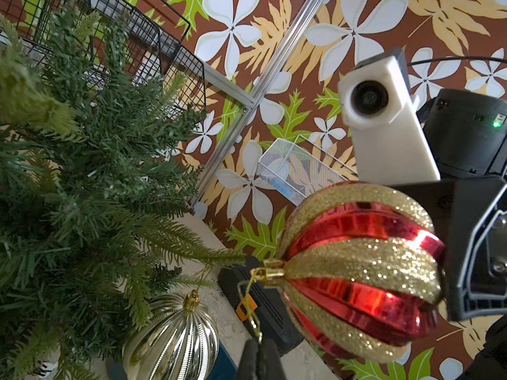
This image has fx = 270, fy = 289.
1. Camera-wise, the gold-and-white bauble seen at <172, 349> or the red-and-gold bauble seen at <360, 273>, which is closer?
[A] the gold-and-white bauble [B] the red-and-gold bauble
B
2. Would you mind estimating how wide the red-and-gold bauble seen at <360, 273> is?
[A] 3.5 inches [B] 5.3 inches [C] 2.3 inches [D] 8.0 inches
C
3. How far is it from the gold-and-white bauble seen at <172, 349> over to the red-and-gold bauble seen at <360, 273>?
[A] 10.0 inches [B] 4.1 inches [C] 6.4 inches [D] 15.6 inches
C
